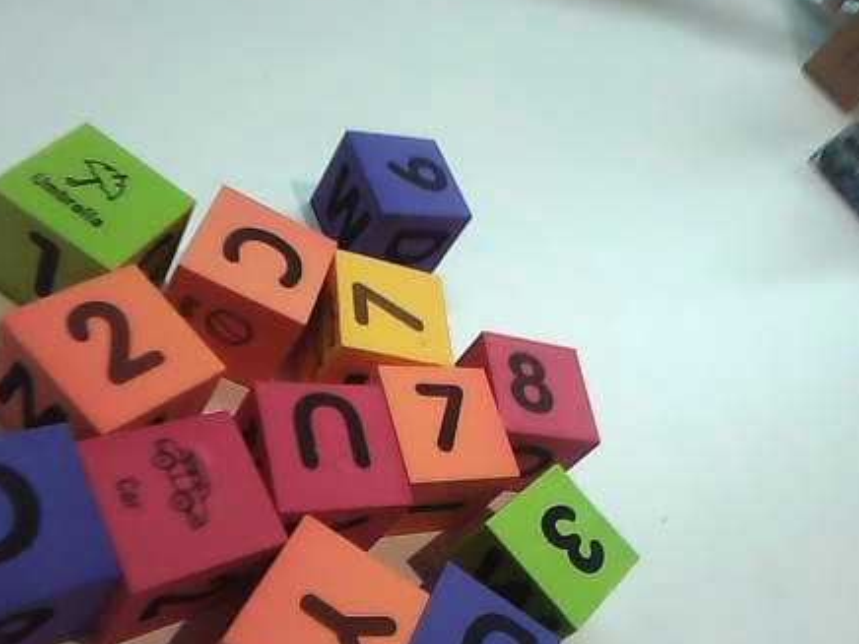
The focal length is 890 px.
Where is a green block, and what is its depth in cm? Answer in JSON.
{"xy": [562, 556], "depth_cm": 33.5}
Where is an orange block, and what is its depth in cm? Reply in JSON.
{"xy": [316, 643], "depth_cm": 26.9}
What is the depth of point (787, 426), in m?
0.546
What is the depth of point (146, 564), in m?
0.257
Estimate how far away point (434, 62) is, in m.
0.578
